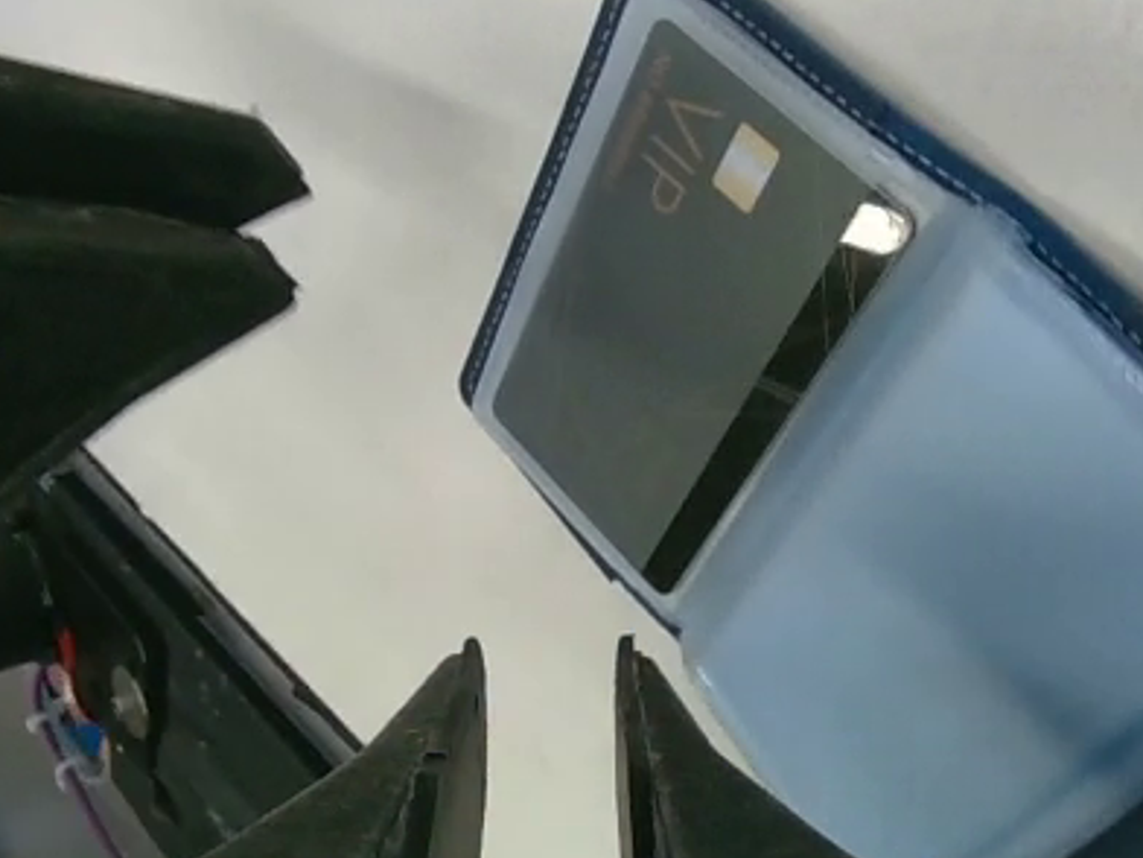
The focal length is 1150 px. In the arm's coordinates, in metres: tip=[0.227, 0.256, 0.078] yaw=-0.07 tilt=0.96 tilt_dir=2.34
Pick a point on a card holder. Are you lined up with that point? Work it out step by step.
Card holder: at (1013, 593)
Where the gripper would land if it went straight down: (801, 582)
Error right in the image ≈ 0.037 m
Error up in the image ≈ 0.008 m
Image right, in the arm's axes = (cos(yaw), sin(yaw)) = (cos(-0.07), sin(-0.07)) = (0.998, -0.070)
Image up, in the arm's axes = (-sin(yaw), cos(yaw)) = (0.070, 0.998)
Move = error right * image right + error up * image up = 0.037 * (0.998, -0.070) + 0.008 * (0.070, 0.998) = (0.037, 0.005) m
New position = tip + move = (0.227, 0.256) + (0.037, 0.005) = (0.264, 0.261) m
Distance to move = sqrt(0.037^2 + 0.005^2) = 0.037 m
Lined up (within 0.02 m)? 0.037 >= 0.02, so no
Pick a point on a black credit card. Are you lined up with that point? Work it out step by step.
Black credit card: at (721, 252)
Where the gripper would land if it went straight down: (801, 582)
Error right in the image ≈ -0.018 m
Error up in the image ≈ 0.051 m
Image right, in the arm's axes = (cos(yaw), sin(yaw)) = (cos(-0.07), sin(-0.07)) = (0.998, -0.070)
Image up, in the arm's axes = (-sin(yaw), cos(yaw)) = (0.070, 0.998)
Move = error right * image right + error up * image up = -0.018 * (0.998, -0.070) + 0.051 * (0.070, 0.998) = (-0.014, 0.052) m
New position = tip + move = (0.227, 0.256) + (-0.014, 0.052) = (0.213, 0.308) m
Distance to move = sqrt((-0.014)^2 + 0.052^2) = 0.054 m
Lined up (within 0.02 m)? 0.054 >= 0.02, so no
